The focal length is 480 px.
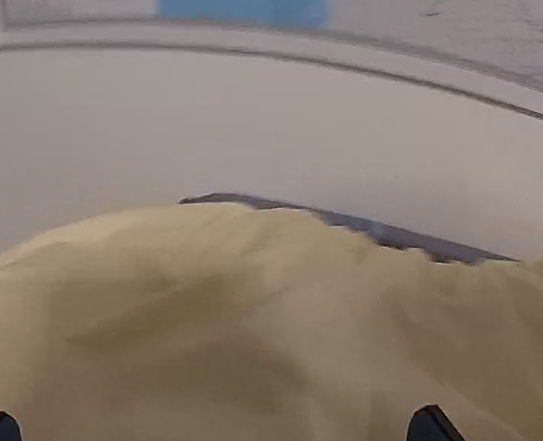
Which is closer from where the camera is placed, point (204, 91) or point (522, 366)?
point (522, 366)

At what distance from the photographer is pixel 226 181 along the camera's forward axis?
1.057 ft

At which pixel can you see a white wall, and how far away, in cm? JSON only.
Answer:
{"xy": [132, 118], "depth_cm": 31.7}

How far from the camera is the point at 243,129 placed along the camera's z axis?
11.86 inches

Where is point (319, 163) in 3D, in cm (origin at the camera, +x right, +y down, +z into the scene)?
(3.0, -3.6, 29.9)

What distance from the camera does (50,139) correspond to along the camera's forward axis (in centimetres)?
34.3

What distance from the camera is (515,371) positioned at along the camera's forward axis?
0.166 meters

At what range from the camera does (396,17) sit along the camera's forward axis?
24.3 centimetres

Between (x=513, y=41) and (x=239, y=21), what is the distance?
0.519 ft

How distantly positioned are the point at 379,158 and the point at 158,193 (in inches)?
6.25

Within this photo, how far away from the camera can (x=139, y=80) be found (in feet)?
0.987

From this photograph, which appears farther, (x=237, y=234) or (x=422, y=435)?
(x=237, y=234)

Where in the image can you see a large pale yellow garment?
[209,319]

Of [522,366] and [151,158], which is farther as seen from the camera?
[151,158]

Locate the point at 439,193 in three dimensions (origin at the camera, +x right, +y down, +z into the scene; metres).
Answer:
(0.105, -0.018, 0.287)

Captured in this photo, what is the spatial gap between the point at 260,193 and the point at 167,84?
0.095 meters

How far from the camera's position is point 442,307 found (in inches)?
7.91

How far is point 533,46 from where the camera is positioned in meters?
0.227

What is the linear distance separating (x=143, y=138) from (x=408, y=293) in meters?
0.208
